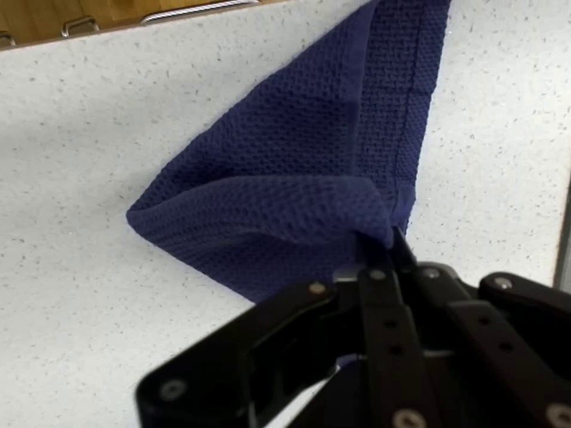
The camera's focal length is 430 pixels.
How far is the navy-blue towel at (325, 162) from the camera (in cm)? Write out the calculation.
Physical size: about 20.7 cm
Edge pixels: (199, 270), (437, 67)
Size in the image = sqrt((437 - 199)^2 + (270 - 67)^2) = 313 px
Distance = focal length * physical size / size in the image = 430 * 20.7 / 313 = 28.4 cm
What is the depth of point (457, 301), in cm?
11.0
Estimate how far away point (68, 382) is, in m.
0.375
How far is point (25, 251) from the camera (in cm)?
31.0
